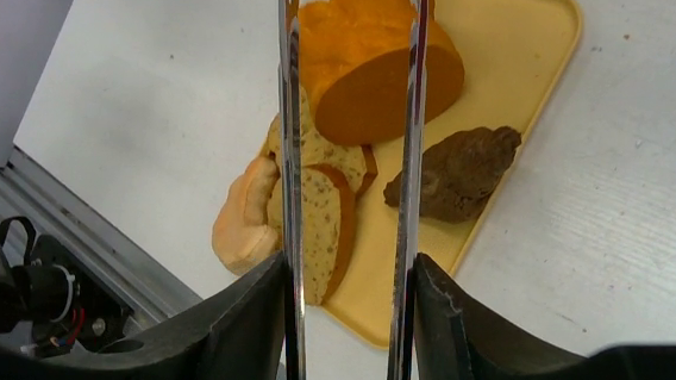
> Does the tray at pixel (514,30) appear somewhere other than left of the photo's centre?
yes
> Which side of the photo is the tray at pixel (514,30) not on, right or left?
left
